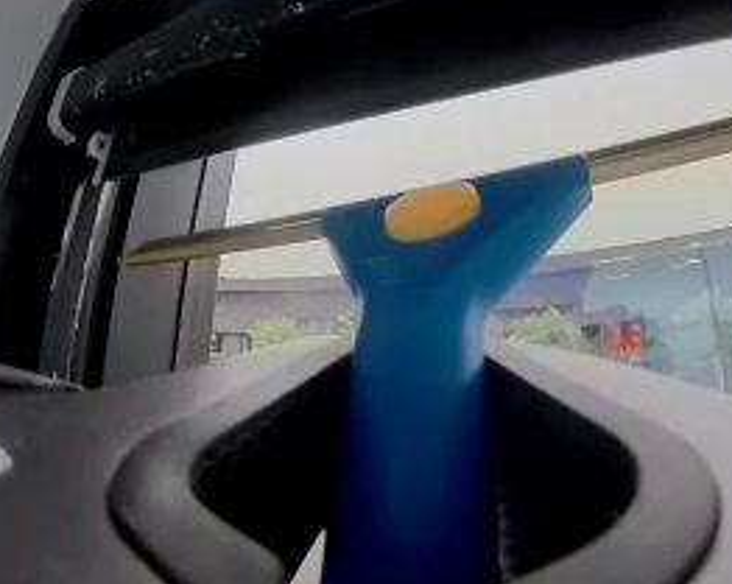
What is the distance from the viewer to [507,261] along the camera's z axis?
102 mm

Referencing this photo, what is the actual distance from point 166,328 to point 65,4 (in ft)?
0.849

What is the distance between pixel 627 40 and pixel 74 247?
29.1 centimetres

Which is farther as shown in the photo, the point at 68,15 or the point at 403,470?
the point at 68,15

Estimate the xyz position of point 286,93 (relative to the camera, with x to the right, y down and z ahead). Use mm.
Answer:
(-35, -80, 162)

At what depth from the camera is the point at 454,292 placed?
0.325 ft

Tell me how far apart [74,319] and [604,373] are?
25.7cm

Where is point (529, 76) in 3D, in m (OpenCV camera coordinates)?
(0.057, -0.072, 0.125)

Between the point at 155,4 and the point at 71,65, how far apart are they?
88 millimetres

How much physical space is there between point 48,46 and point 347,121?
26.1cm

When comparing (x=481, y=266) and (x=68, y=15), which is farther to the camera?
(x=68, y=15)

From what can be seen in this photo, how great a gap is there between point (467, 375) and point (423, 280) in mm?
24

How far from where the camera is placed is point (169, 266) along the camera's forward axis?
28.3 cm

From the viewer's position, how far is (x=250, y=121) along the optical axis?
6.94 inches

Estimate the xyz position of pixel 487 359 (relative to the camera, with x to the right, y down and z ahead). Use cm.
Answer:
(2.6, 1.6, 9.5)

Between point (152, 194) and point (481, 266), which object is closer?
point (481, 266)

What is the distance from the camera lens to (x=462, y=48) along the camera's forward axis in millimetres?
127

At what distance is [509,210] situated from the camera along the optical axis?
10.4cm

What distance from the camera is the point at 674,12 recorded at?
93 millimetres

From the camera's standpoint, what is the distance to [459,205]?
0.107 m

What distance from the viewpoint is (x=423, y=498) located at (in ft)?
0.275
